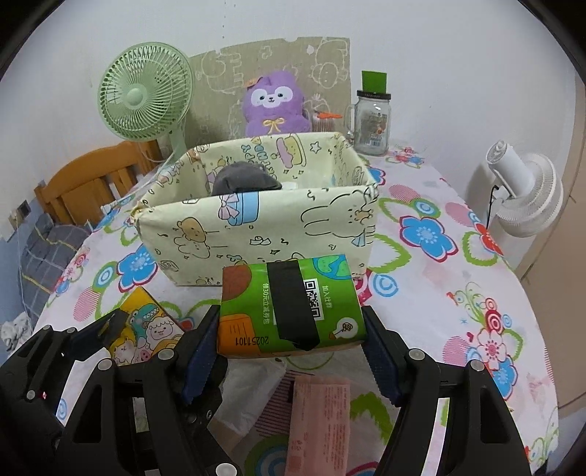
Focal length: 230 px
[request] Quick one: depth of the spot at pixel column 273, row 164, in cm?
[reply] 27.0 centimeters
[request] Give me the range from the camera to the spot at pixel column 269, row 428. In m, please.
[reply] 0.120 meters
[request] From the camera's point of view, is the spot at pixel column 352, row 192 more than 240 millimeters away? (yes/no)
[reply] no
